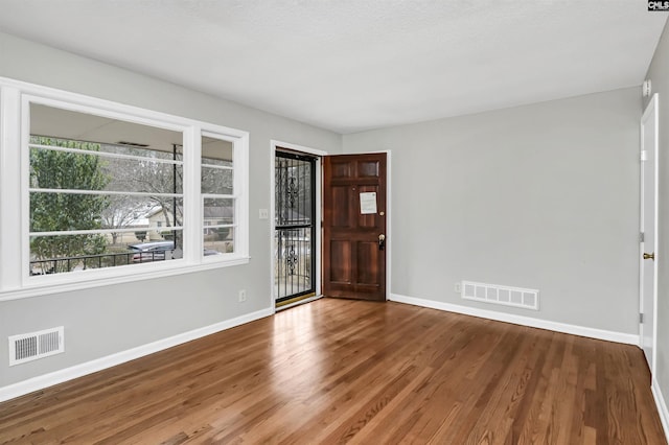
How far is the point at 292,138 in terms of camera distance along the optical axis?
15.4ft

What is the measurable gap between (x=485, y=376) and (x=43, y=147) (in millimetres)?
3853

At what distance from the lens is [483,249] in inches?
169

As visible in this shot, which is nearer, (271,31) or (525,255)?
(271,31)

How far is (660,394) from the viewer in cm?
230

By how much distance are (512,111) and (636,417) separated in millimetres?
3156

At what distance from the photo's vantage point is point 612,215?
347 cm

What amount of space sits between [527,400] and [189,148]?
3632mm

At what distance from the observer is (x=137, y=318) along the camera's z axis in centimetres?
310

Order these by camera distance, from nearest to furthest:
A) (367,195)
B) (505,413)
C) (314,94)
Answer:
(505,413)
(314,94)
(367,195)

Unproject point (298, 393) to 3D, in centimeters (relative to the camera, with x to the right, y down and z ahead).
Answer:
(-26, 122, 249)

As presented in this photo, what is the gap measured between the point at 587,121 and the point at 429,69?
6.32 feet

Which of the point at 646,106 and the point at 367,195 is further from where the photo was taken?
the point at 367,195

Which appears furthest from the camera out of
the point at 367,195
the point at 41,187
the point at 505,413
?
the point at 367,195

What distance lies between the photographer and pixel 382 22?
7.39 ft

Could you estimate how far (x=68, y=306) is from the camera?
2697 millimetres

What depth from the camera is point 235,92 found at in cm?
361

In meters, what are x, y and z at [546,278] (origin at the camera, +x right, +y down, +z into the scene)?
(2.35, 0.62, 3.85)

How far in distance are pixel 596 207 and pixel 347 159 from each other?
10.0 feet

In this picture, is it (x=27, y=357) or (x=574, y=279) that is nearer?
(x=27, y=357)

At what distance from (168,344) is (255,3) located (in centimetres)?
299

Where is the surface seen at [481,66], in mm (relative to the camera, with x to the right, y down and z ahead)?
(1243, -1322, 2936)

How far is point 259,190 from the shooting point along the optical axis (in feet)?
13.9
